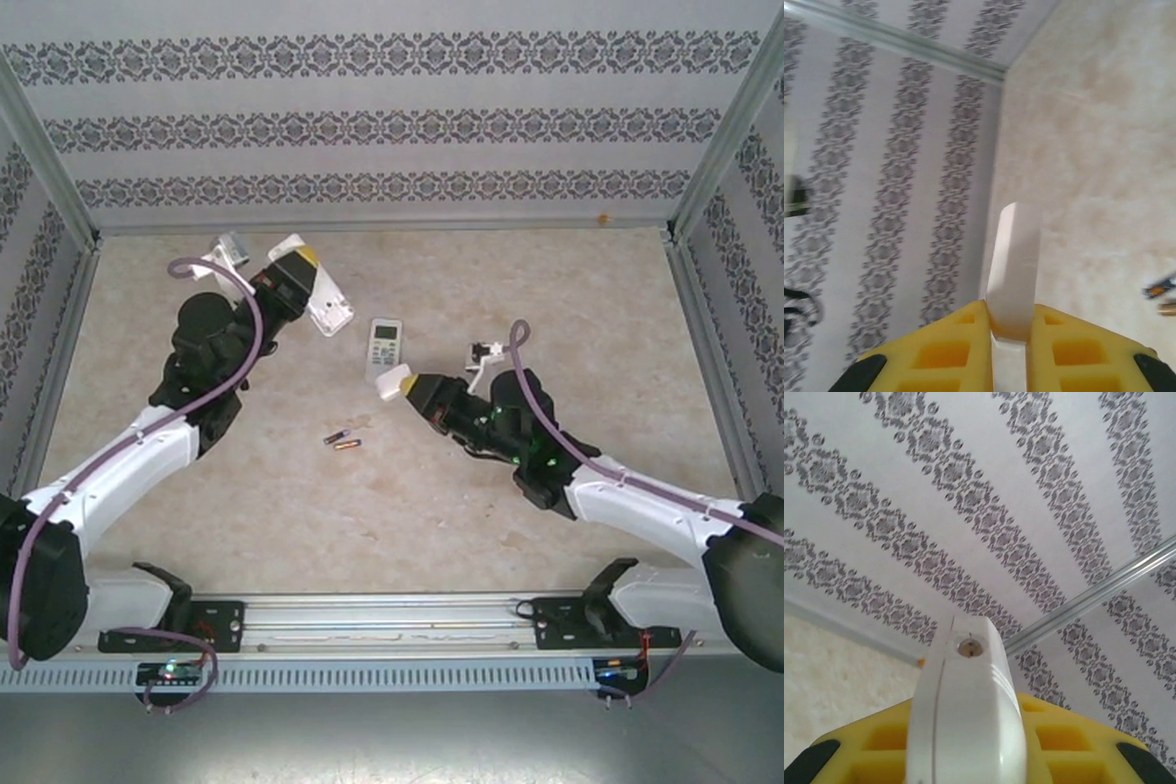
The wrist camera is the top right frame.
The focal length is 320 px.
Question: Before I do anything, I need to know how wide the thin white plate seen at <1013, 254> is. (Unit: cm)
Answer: 1.3 centimeters or so.

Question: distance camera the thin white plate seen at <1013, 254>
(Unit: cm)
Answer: Approximately 9.4 centimeters.

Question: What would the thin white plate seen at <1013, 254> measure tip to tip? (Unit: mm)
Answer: Roughly 41 millimeters at its longest.

